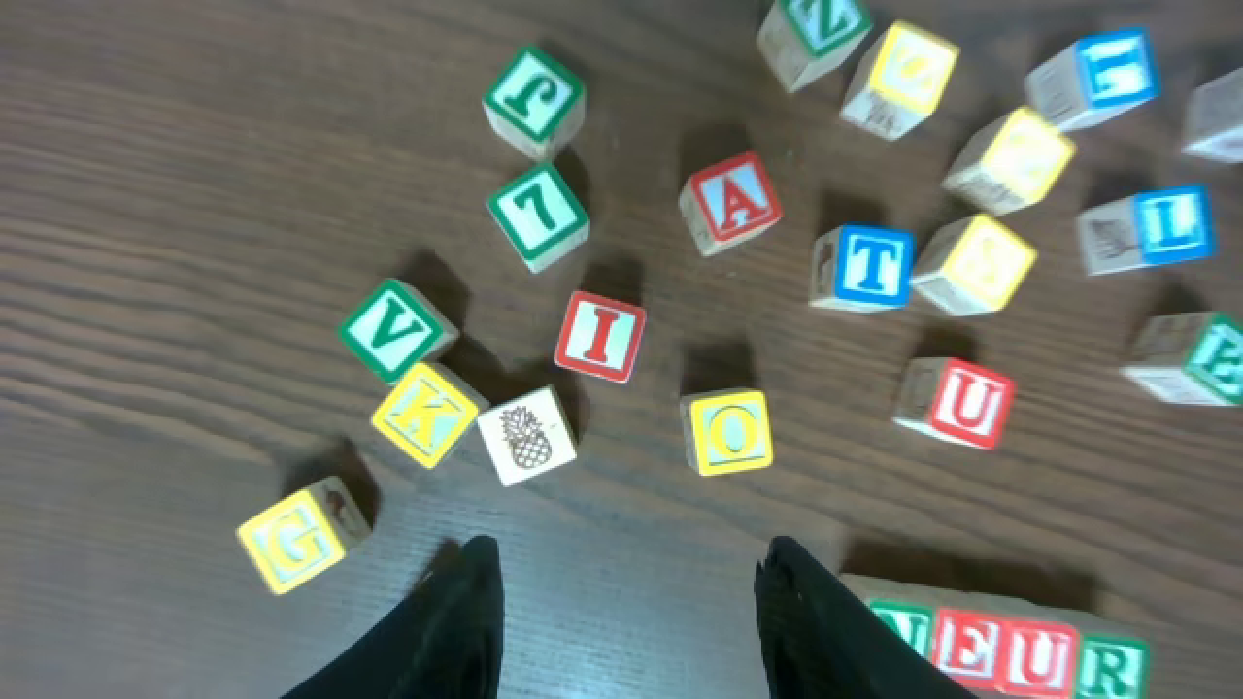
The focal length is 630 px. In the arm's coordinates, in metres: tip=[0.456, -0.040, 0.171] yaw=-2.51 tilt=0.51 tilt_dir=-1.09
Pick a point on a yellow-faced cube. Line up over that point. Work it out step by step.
Yellow-faced cube: at (727, 433)
Where the gripper would land: (587, 449)
Gap right in the picture ~ 0.053 m
Gap up in the picture ~ 0.010 m
Picture right, in the arm's axes = (cos(yaw), sin(yaw)) = (cos(-2.51), sin(-2.51)) = (-0.807, -0.590)
Picture up, in the arm's axes = (-sin(yaw), cos(yaw)) = (0.590, -0.807)
Move = gap right * picture right + gap up * picture up = 0.053 * (-0.807, -0.590) + 0.010 * (0.590, -0.807) = (-0.037, -0.039) m
New position = tip + move = (0.456, -0.040) + (-0.037, -0.039) = (0.419, -0.079) m
Distance to move = sqrt((-0.037)**2 + (-0.039)**2) = 0.054 m
Already lined up (within 0.02 m)? 0.054 >= 0.02, so no
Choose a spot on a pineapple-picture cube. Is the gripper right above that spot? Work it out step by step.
Pineapple-picture cube: at (525, 426)
Where the gripper would land: (587, 449)
Gap right in the picture ~ -0.024 m
Gap up in the picture ~ 0.013 m
Picture right, in the arm's axes = (cos(yaw), sin(yaw)) = (cos(-2.51), sin(-2.51)) = (-0.807, -0.590)
Picture up, in the arm's axes = (-sin(yaw), cos(yaw)) = (0.590, -0.807)
Move = gap right * picture right + gap up * picture up = -0.024 * (-0.807, -0.590) + 0.013 * (0.590, -0.807) = (0.027, 0.004) m
New position = tip + move = (0.456, -0.040) + (0.027, 0.004) = (0.483, -0.036) m
Distance to move = sqrt(0.027**2 + 0.004**2) = 0.027 m
Lined up (within 0.02 m)? 0.027 >= 0.02, so no
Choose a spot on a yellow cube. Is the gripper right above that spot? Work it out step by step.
Yellow cube: at (974, 265)
Where the gripper would land: (587, 449)
Gap right in the picture ~ 0.154 m
Gap up in the picture ~ 0.079 m
Picture right, in the arm's axes = (cos(yaw), sin(yaw)) = (cos(-2.51), sin(-2.51)) = (-0.807, -0.590)
Picture up, in the arm's axes = (-sin(yaw), cos(yaw)) = (0.590, -0.807)
Move = gap right * picture right + gap up * picture up = 0.154 * (-0.807, -0.590) + 0.079 * (0.590, -0.807) = (-0.078, -0.155) m
New position = tip + move = (0.456, -0.040) + (-0.078, -0.155) = (0.378, -0.195) m
Distance to move = sqrt((-0.078)**2 + (-0.155)**2) = 0.174 m
Lined up (within 0.02 m)? 0.174 >= 0.02, so no
